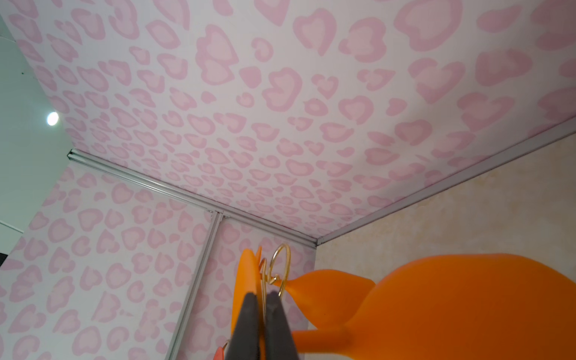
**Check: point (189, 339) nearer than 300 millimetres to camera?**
no

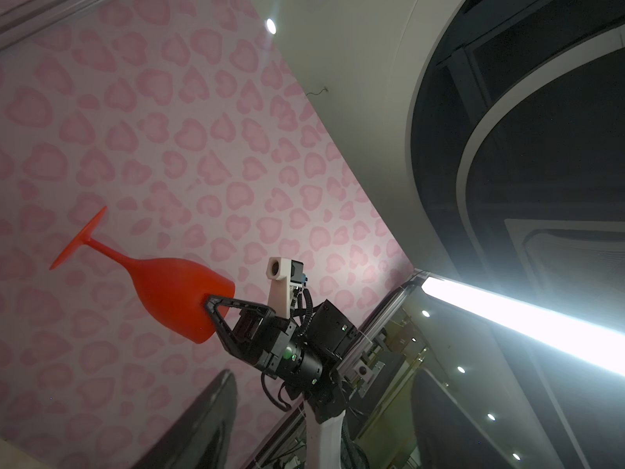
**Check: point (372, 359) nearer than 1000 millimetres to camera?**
yes

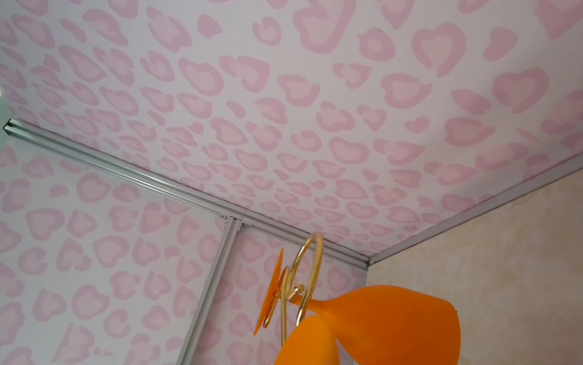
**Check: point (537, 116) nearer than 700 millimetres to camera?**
yes

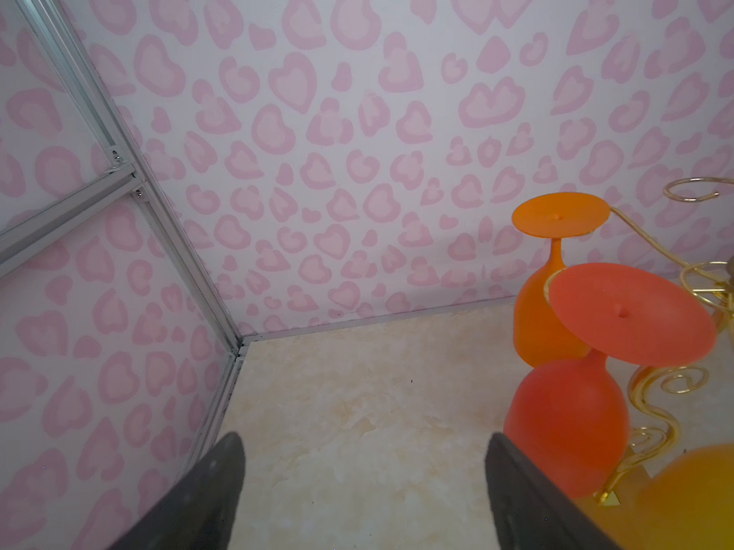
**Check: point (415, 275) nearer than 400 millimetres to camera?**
no

